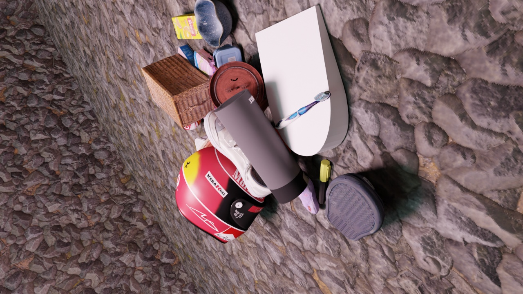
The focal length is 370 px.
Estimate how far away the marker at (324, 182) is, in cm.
81.3
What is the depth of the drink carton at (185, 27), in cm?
95.5
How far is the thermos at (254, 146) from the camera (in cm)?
78.2
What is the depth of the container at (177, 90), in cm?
102.5
